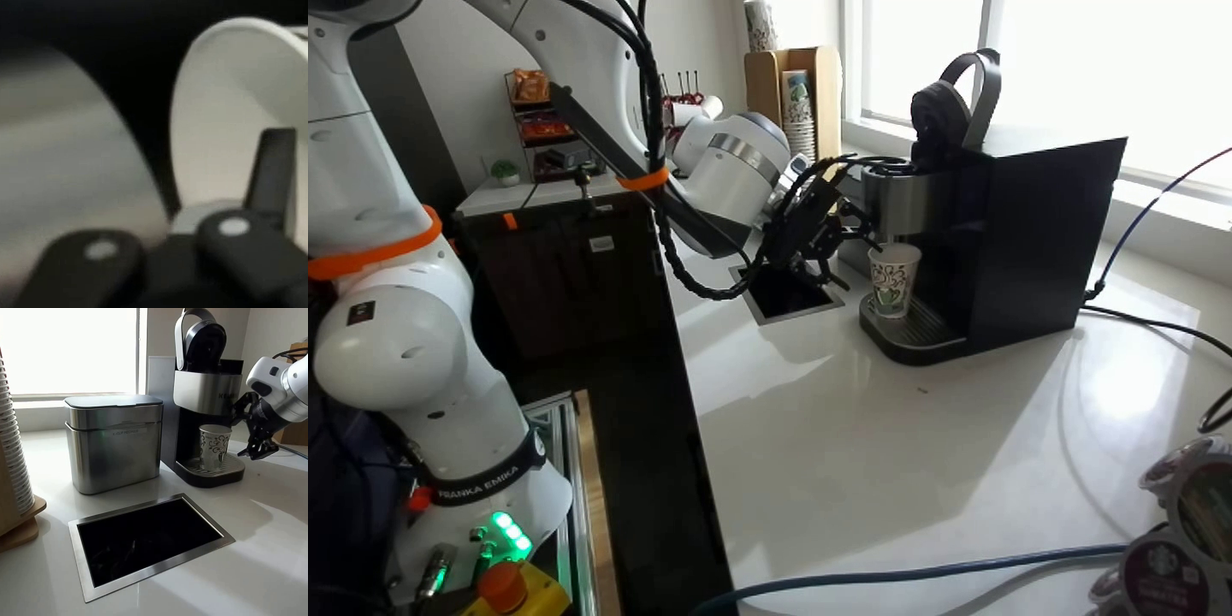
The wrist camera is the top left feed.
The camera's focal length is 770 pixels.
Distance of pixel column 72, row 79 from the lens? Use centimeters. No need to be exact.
16 cm
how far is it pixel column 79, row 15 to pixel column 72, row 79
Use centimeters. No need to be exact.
8 cm
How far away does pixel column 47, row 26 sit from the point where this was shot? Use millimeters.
237 mm
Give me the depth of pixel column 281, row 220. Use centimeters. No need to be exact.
13 cm
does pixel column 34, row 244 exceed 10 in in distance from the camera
nope
